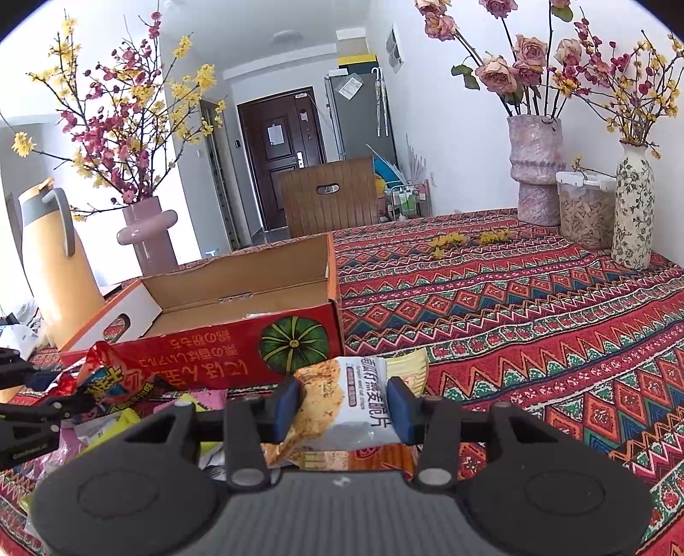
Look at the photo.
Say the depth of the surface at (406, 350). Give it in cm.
Its depth is about 28.8 cm.
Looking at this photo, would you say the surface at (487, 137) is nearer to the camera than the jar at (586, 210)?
no
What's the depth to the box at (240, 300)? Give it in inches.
The camera is 18.3 in from the box at (240, 300).
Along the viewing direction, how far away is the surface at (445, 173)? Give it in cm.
It's roughly 156.5 cm from the lens.
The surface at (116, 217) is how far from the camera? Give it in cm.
The surface at (116, 217) sits about 247.7 cm away.
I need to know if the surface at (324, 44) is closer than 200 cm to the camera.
no
